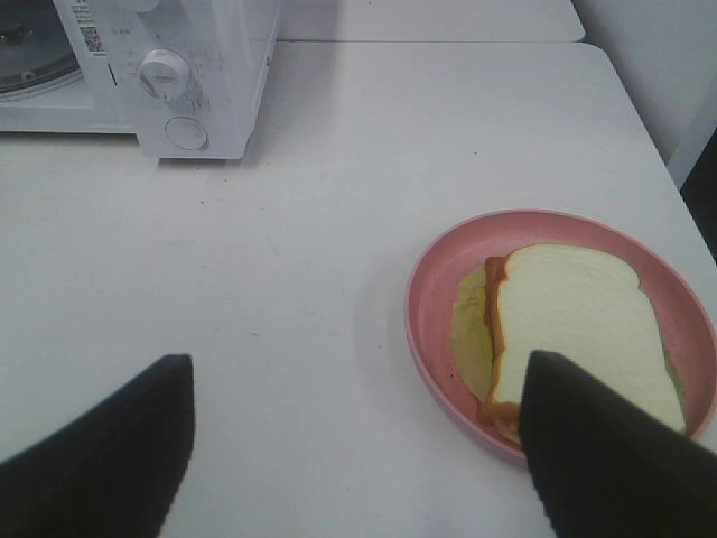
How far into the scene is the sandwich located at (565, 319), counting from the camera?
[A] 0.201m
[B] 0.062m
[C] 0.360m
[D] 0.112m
[C] 0.360m
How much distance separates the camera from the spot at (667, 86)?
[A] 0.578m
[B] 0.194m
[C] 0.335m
[A] 0.578m
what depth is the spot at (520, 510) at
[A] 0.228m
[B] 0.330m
[B] 0.330m
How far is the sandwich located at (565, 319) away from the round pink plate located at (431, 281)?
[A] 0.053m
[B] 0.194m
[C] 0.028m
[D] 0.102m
[D] 0.102m
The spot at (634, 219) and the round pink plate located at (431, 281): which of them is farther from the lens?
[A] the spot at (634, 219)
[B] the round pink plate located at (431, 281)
[A] the spot at (634, 219)
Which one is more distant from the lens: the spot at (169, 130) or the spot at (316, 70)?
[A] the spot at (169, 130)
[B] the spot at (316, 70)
[B] the spot at (316, 70)
